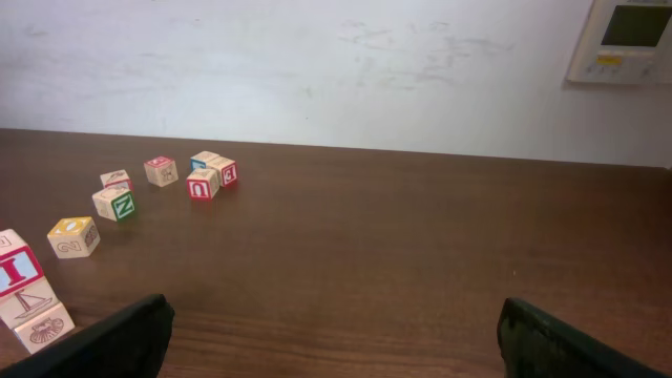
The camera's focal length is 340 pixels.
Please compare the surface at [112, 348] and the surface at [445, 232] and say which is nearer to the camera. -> The surface at [112, 348].
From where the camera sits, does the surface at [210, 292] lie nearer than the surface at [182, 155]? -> Yep.
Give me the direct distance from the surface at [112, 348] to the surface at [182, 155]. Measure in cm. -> 55.4 centimetres.
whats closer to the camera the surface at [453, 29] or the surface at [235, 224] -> The surface at [235, 224].
